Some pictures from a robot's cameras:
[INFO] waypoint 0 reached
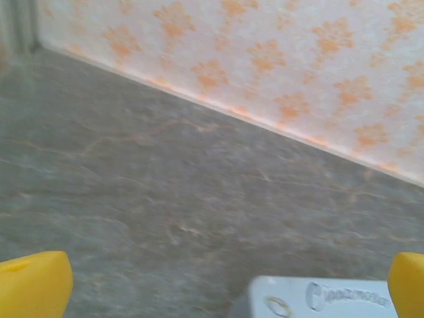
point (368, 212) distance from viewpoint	45.5 centimetres
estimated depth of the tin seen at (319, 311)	25.5 centimetres
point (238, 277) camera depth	33.7 centimetres
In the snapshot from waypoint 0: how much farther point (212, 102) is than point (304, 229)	12.0 centimetres
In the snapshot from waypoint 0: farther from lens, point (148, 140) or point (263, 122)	point (263, 122)
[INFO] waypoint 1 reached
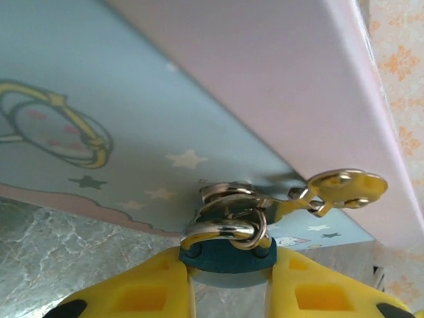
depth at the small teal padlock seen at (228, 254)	8.2 centimetres
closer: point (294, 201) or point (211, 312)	point (294, 201)
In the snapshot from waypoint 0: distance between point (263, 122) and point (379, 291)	30.9 centimetres
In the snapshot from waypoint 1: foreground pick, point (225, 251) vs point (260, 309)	point (225, 251)
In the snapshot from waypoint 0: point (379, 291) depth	28.2 centimetres
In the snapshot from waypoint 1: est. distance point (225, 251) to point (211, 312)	12.7 centimetres
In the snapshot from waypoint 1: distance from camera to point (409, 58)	53.1 centimetres
